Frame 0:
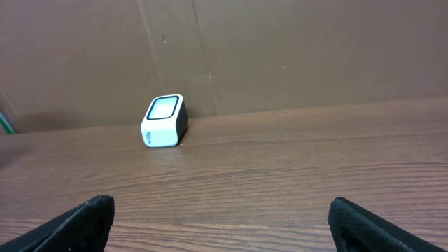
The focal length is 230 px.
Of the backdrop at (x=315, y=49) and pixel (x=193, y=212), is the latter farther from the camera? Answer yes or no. No
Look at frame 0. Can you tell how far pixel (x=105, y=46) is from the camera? 0.640 m
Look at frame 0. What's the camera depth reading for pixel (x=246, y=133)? 0.526 m
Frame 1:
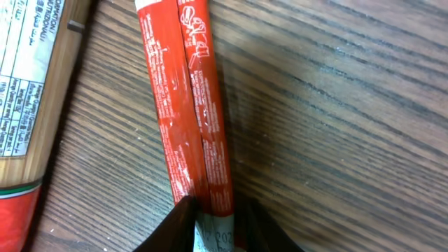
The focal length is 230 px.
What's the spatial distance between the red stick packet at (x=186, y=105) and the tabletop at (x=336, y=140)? 0.059 m
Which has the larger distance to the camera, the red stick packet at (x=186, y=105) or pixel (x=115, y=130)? Pixel (x=115, y=130)
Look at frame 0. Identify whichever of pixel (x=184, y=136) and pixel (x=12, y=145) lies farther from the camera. Pixel (x=12, y=145)
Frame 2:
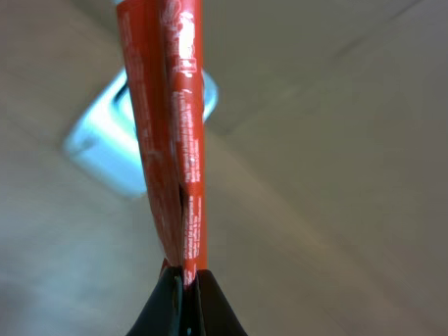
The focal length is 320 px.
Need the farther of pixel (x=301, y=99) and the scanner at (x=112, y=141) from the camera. Pixel (x=301, y=99)
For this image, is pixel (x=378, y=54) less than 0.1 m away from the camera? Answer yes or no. No
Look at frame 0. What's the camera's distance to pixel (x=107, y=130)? 0.712 m
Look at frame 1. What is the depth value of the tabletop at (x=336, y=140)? 0.088 m
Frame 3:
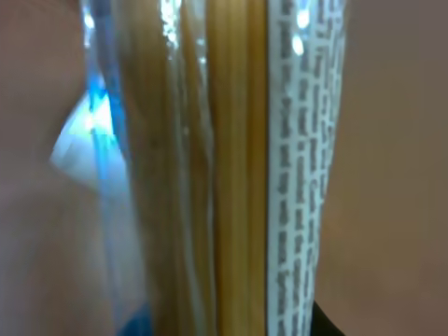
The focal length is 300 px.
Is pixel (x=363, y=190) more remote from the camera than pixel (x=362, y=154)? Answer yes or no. Yes
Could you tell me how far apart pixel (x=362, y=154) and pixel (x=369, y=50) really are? 0.141 m
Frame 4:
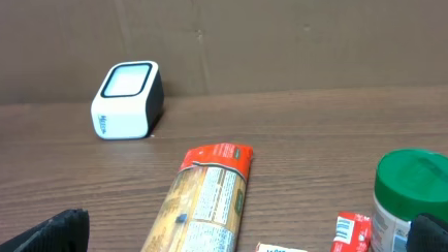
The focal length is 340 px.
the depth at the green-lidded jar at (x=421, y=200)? 0.228 m
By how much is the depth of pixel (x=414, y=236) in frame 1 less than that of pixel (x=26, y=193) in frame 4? 0.366 m
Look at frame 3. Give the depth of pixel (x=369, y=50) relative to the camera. 0.297 m
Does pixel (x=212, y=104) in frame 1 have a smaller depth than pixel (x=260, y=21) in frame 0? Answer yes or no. Yes
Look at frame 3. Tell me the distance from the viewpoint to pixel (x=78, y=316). 0.264 m
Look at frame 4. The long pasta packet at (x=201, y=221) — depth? 0.310 m
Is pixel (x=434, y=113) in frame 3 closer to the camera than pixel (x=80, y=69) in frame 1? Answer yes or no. No
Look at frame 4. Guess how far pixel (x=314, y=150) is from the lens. 0.442 m
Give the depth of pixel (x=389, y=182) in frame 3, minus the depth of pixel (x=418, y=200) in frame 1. 0.329 m
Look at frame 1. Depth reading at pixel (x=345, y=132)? 0.087 m
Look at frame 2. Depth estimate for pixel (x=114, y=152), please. 0.291 m
